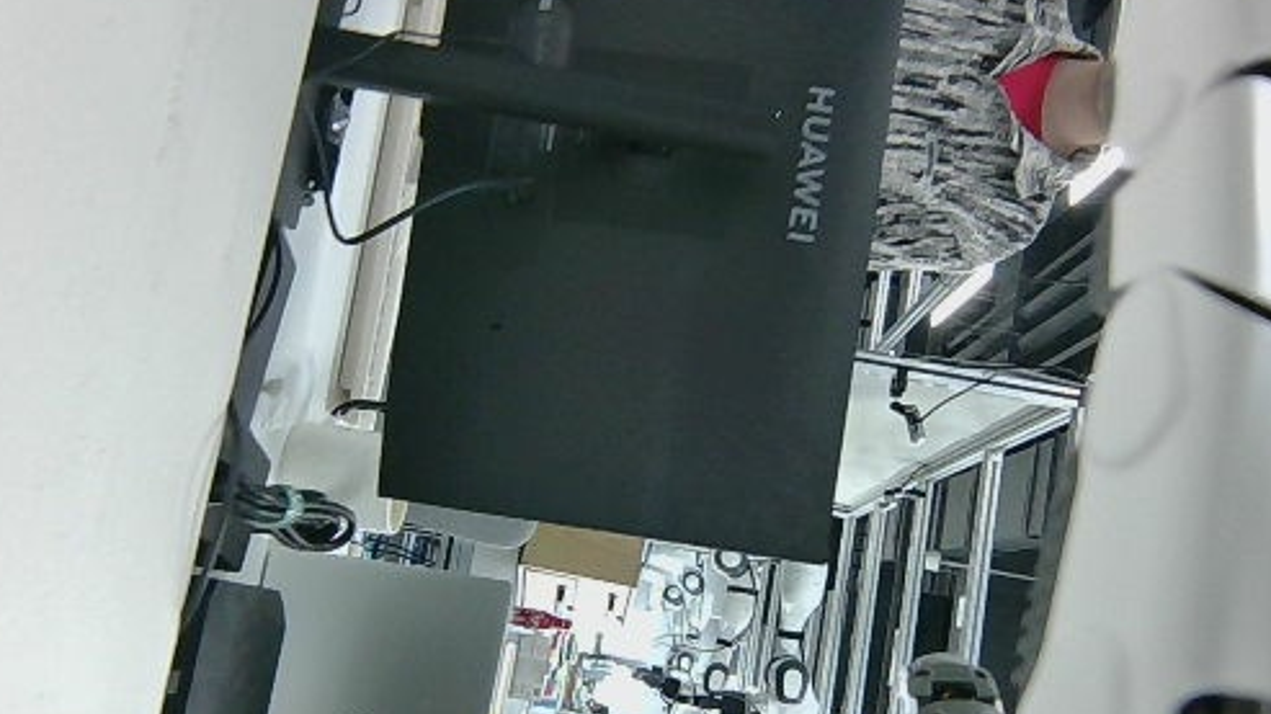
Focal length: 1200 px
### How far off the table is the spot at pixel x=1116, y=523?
24.4 cm

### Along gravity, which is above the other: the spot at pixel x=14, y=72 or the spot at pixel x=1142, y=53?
the spot at pixel x=1142, y=53

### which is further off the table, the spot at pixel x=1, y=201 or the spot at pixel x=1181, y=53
the spot at pixel x=1181, y=53

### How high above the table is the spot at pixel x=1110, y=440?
24.3 cm

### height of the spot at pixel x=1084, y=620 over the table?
24.3 cm

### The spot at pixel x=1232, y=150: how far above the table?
25.1 cm

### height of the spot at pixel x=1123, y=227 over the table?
24.4 cm

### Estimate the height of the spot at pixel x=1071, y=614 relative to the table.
24.2 cm

